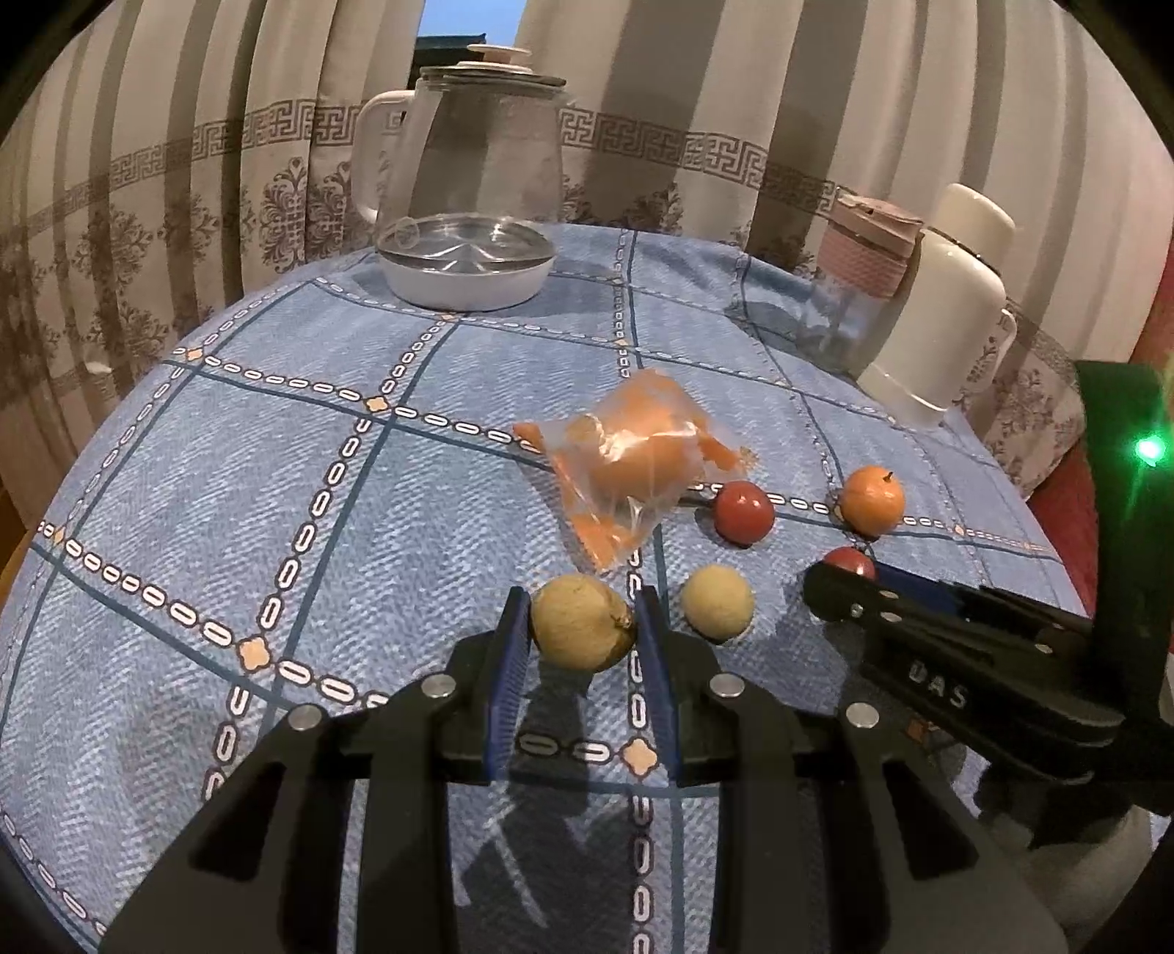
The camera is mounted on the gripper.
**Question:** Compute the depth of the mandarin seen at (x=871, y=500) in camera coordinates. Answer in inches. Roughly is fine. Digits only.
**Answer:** 8

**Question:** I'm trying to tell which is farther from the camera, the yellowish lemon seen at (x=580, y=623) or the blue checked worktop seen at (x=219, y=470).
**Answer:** blue checked worktop

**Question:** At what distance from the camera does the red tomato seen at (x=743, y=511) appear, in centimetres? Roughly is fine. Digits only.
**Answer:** 19

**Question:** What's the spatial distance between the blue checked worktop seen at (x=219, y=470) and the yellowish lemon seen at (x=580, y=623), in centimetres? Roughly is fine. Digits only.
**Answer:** 17

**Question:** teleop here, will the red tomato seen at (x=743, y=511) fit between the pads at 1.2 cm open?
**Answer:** no

